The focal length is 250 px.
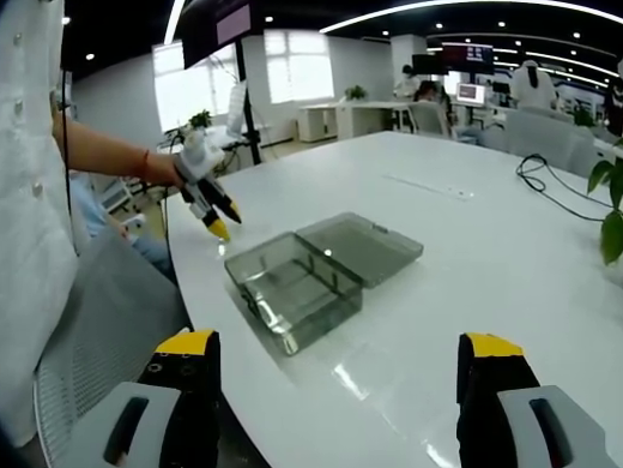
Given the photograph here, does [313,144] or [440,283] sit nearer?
[440,283]

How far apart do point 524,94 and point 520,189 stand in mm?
1728

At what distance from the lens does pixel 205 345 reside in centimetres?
10.2

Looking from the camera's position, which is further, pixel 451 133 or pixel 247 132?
pixel 451 133

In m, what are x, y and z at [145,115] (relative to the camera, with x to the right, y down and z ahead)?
(-3.155, -2.102, 3.597)

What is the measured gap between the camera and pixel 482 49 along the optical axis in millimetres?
1601

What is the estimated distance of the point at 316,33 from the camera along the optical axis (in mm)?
4498

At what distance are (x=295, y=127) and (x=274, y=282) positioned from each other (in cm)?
539.9

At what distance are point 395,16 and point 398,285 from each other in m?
5.887

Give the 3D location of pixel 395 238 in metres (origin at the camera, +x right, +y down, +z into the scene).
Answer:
(0.124, 0.007, 0.360)

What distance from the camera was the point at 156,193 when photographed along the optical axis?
11.061ft

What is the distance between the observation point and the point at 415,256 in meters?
0.319

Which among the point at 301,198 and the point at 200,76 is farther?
the point at 200,76

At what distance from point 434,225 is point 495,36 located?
6488mm

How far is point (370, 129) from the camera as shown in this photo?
389.3 cm

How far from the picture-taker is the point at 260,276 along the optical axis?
37.3cm

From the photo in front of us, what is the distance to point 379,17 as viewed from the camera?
3792 millimetres
